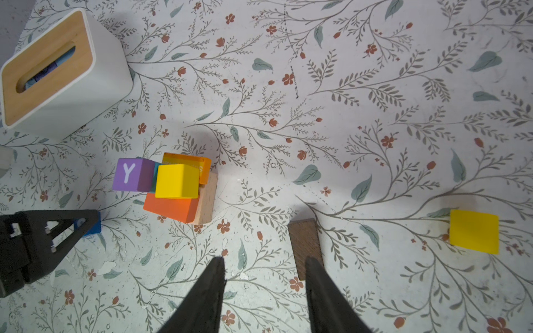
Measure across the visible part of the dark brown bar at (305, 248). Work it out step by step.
Physical span ~ 2.9 cm
Opposite edges: (293, 251), (320, 245)
Span in the image = sqrt((320 - 293)**2 + (251 - 245)**2) = 28 px
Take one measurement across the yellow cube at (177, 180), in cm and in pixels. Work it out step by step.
Physical span ~ 3.1 cm
Opposite edges: (176, 198), (178, 164)
Span in the image = sqrt((178 - 176)**2 + (198 - 164)**2) = 34 px
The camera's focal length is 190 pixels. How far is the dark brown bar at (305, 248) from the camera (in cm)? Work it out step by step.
Distance = focal length * physical span / span in the image = 190 * 2.9 / 28 = 19.7 cm
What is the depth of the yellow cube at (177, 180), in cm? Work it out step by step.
Distance = focal length * physical span / span in the image = 190 * 3.1 / 34 = 17.3 cm
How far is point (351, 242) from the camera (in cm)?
20.3
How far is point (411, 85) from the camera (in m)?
0.218
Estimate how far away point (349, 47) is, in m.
0.242
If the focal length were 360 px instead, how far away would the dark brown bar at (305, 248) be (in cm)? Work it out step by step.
Distance = focal length * physical span / span in the image = 360 * 2.9 / 28 = 37.3 cm
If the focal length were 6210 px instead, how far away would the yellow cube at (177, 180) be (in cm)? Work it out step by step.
Distance = focal length * physical span / span in the image = 6210 * 3.1 / 34 = 566.2 cm
